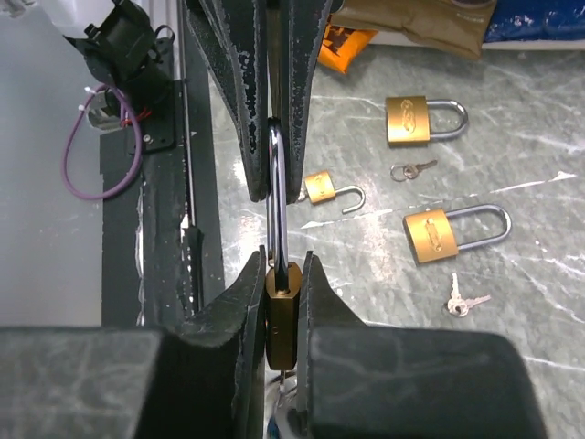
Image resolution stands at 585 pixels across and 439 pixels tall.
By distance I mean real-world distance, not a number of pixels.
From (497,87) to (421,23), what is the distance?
0.427 feet

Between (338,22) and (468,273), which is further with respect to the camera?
(338,22)

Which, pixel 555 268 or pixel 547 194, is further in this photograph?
pixel 547 194

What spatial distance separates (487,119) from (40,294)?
0.615m

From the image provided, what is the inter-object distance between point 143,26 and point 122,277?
307 mm

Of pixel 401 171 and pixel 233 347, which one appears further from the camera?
pixel 401 171

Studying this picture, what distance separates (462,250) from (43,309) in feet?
1.696

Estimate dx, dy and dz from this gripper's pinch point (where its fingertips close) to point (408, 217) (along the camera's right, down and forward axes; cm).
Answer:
(13.1, -1.9, 26.5)

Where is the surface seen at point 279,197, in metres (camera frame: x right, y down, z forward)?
(-0.006, -0.006, 0.109)

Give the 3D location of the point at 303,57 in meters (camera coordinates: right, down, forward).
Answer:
(0.001, -0.043, 0.095)

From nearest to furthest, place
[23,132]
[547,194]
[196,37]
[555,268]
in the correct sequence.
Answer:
[196,37], [555,268], [547,194], [23,132]

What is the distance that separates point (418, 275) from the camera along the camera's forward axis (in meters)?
0.405

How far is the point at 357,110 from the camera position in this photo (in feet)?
1.588

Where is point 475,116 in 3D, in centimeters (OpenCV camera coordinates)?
(22.6, -12.9, 45.7)

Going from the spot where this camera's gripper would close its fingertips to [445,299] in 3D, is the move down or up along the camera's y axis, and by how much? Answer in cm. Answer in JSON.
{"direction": "down", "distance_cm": 7.1}

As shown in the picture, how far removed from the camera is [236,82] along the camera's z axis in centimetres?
9.7

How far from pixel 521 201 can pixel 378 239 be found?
17.1 centimetres

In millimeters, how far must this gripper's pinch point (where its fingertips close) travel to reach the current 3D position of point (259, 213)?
310

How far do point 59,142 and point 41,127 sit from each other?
0.048 meters

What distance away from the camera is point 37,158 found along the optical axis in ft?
1.738

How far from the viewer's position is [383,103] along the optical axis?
1.582 feet

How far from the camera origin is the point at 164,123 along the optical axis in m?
0.509

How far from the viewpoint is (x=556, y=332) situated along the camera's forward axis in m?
0.368

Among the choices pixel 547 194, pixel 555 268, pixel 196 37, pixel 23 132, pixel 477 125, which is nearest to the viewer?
pixel 196 37

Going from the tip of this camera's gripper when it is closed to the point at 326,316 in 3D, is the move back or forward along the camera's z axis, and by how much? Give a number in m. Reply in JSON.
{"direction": "back", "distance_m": 0.066}

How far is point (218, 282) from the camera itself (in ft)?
1.436

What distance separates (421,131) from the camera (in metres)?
0.444
